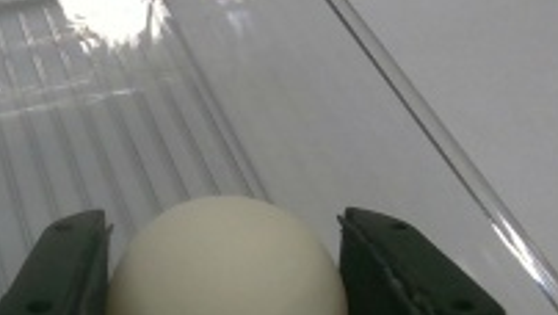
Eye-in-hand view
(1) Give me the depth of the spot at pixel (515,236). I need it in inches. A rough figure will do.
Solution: 8 inches
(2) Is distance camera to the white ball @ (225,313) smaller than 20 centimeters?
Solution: yes
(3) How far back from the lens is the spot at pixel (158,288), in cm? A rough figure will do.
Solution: 8 centimeters
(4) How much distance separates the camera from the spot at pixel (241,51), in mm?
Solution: 230 millimeters
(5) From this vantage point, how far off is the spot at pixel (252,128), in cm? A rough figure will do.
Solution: 21 centimeters
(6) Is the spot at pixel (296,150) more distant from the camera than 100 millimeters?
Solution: yes
